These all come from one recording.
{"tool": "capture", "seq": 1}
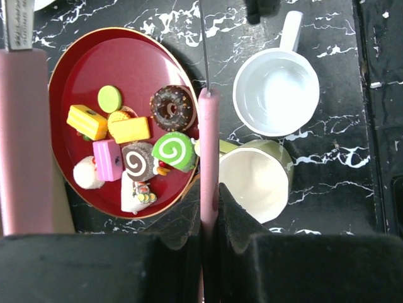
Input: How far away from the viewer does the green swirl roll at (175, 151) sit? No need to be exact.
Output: About 38 centimetres.
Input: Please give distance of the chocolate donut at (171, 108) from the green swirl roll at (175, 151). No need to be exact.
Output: About 7 centimetres.
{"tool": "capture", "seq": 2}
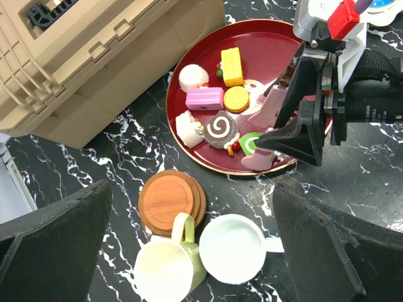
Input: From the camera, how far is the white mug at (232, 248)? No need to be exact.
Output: About 36 centimetres.
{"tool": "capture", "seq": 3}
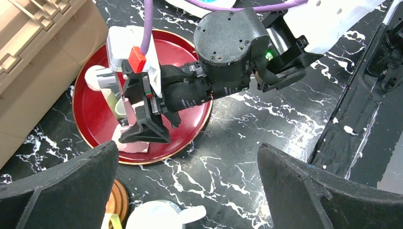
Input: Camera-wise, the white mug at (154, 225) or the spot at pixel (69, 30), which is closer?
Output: The white mug at (154, 225).
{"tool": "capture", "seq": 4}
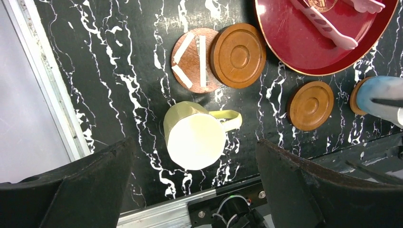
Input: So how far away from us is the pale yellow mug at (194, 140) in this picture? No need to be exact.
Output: About 28 centimetres.
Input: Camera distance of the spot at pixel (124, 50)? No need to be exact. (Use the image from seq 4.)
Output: About 33 centimetres.
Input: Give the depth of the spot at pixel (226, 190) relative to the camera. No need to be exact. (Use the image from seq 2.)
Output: About 47 centimetres.
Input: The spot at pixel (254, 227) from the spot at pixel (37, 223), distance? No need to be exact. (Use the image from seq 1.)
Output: About 8 centimetres.
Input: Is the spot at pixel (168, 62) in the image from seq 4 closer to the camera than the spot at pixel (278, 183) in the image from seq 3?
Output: Nope.
